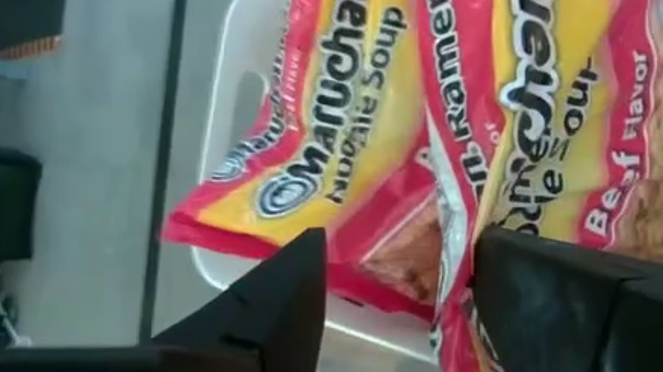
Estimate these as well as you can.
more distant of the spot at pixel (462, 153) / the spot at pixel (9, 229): the spot at pixel (9, 229)
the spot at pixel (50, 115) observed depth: 223.8 cm
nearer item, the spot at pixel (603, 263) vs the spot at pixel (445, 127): the spot at pixel (603, 263)
